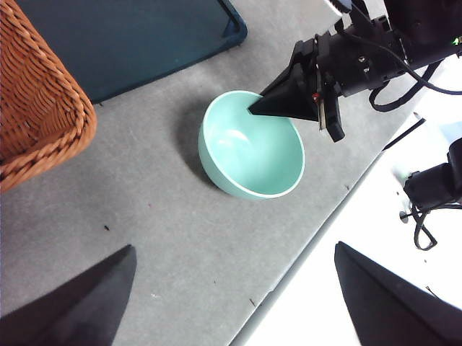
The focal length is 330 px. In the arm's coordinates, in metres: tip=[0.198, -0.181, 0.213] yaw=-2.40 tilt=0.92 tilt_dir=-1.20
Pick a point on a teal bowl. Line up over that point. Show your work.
Teal bowl: pixel (250, 154)
Going straight down, the gripper lands at: (139, 303)
Gap right in the picture ~ 0.105 m
Gap up in the picture ~ 0.166 m
Picture right, in the arm's axes = (cos(yaw), sin(yaw)) = (cos(-2.40), sin(-2.40)) = (-0.737, -0.675)
Picture up, in the arm's axes = (-sin(yaw), cos(yaw)) = (0.675, -0.737)
Move = gap right * picture right + gap up * picture up = 0.105 * (-0.737, -0.675) + 0.166 * (0.675, -0.737) = (0.035, -0.193) m
Goal = tip + move = (0.198, -0.181) + (0.035, -0.193) = (0.233, -0.374) m
Length of the move = sqrt(0.035**2 + (-0.193)**2) = 0.196 m
Already lined up (within 0.02 m)? 0.196 >= 0.02, so no
